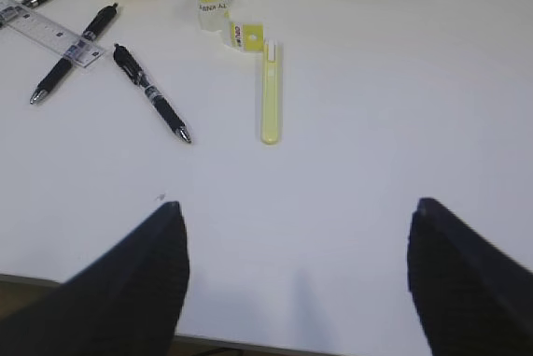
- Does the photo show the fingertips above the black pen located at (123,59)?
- no
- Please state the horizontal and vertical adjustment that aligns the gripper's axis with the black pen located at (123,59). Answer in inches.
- 6.3 inches to the left, 2.4 inches down
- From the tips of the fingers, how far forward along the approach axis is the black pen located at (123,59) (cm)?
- about 33.5 centimetres
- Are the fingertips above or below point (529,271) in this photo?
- above
